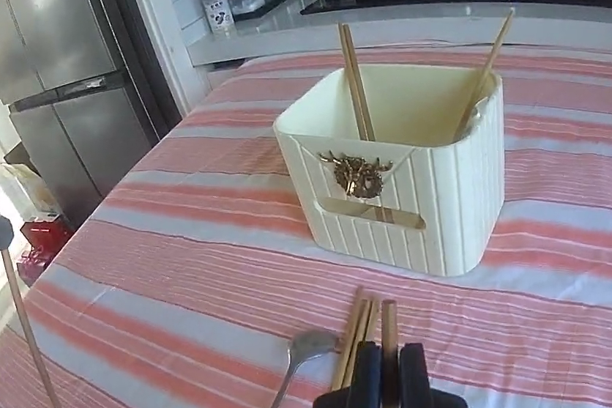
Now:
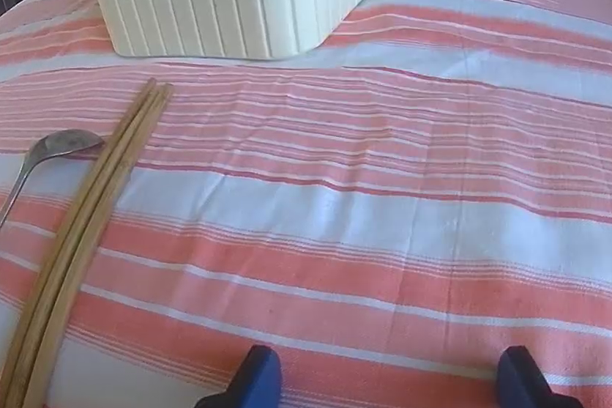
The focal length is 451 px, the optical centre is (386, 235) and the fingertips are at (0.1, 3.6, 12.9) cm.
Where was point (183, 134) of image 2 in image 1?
[398, 342]
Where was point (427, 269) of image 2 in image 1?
out of view
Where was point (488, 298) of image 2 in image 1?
out of view
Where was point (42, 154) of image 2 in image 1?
[306, 352]
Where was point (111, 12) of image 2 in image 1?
[317, 222]
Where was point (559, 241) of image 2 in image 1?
out of view
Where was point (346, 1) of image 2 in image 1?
[493, 218]
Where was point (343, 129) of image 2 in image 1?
[499, 346]
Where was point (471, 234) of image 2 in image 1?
out of view
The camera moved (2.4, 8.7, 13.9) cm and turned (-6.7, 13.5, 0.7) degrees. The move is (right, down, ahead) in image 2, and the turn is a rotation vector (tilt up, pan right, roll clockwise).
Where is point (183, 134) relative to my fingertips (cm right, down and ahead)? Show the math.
In image 1: (398, 342)
Lens distortion: too large to triangulate
Depth by eye ≈ 18.8 cm
Right of the camera ≈ -9.3 cm
Down from the camera ≈ -4.6 cm
From the fingertips = (right, down, depth) - fingertips = (-9.3, -4.6, 18.8) - (0.1, 3.6, 12.9) = (-9.4, -8.2, 5.9) cm
Between the fingers? no
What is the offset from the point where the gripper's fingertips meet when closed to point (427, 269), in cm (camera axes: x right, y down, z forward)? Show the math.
In image 1: out of view, so can't triangulate
Depth by eye ≈ 14.2 cm
Right of the camera = (x - centre x) * depth / focal length = (427 - 386) * 14.2 / 451 = 1.3 cm
Down from the camera = (y - centre y) * depth / focal length = (269 - 235) * 14.2 / 451 = 1.1 cm
From the fingertips = (right, down, depth) - fingertips = (1.3, 1.1, 14.2) - (0.1, 3.6, 12.9) = (1.2, -2.5, 1.3) cm
Between the fingers? no
